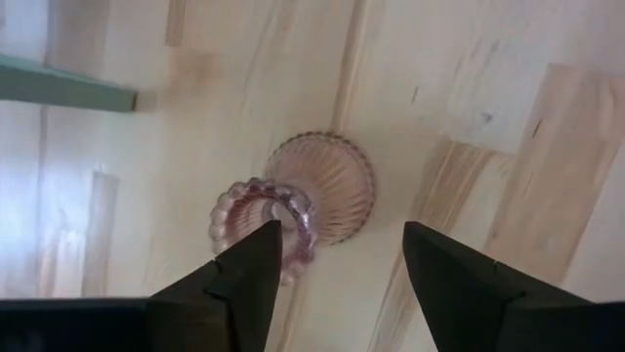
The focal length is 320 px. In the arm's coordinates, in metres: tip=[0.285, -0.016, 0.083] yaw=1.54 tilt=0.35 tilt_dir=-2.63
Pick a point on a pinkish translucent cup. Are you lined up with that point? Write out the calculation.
Pinkish translucent cup: at (317, 191)
Where the gripper would land: (359, 200)
Offset right in the picture ≈ -0.027 m
Offset up in the picture ≈ 0.006 m
Picture right, in the arm's axes = (cos(yaw), sin(yaw)) = (cos(1.54), sin(1.54)) = (0.031, 1.000)
Picture up, in the arm's axes = (-sin(yaw), cos(yaw)) = (-1.000, 0.031)
Move = offset right × picture right + offset up × picture up = -0.027 × (0.031, 1.000) + 0.006 × (-1.000, 0.031) = (-0.007, -0.027) m
New position = tip + move = (0.285, -0.016) + (-0.007, -0.027) = (0.278, -0.043) m
Distance to move = √((-0.007)² + (-0.027)²) = 0.028 m
Lined up (within 0.02 m)? 0.028 ≥ 0.02, so no
